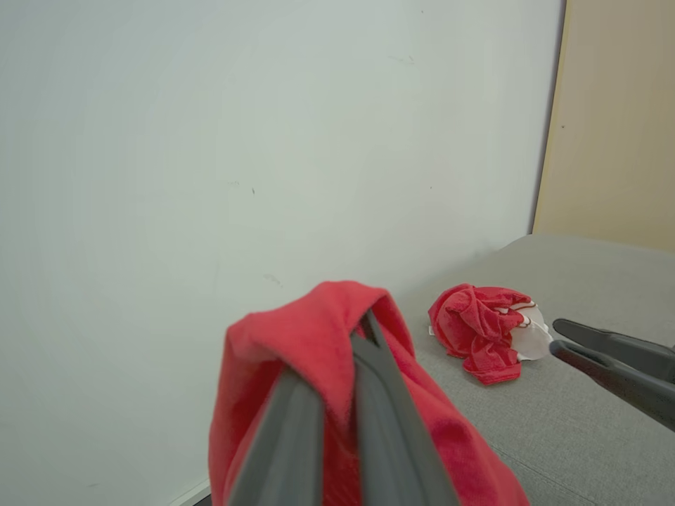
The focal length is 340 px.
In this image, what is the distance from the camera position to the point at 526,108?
1.31 m

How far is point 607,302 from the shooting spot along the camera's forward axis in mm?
638

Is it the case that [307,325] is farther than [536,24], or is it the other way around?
[536,24]

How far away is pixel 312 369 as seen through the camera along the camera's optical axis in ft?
0.24

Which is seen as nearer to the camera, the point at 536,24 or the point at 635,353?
the point at 635,353

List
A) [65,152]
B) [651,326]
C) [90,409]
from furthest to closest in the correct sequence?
[651,326], [90,409], [65,152]

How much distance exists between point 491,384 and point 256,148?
508 mm

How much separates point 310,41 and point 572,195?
1.19m

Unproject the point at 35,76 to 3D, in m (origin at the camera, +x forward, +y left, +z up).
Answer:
(0.363, 0.335, 0.197)

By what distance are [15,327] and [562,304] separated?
0.85 m

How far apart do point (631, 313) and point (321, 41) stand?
2.419ft

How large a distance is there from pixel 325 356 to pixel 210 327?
54.7 cm

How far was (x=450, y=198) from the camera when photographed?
3.423ft

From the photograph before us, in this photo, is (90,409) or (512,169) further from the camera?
(512,169)

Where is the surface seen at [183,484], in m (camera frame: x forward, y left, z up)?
(0.585, 0.281, -0.422)

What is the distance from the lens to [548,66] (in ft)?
4.51

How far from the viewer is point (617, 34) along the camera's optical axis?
3.666 feet

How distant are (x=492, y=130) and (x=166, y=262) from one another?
3.564 ft

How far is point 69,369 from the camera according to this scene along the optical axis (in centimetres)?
43.2

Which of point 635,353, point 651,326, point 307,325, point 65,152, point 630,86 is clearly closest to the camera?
point 307,325

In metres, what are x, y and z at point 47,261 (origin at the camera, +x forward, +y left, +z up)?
(0.399, 0.354, -0.010)

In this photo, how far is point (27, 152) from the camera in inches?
14.59

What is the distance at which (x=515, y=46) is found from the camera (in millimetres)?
1146
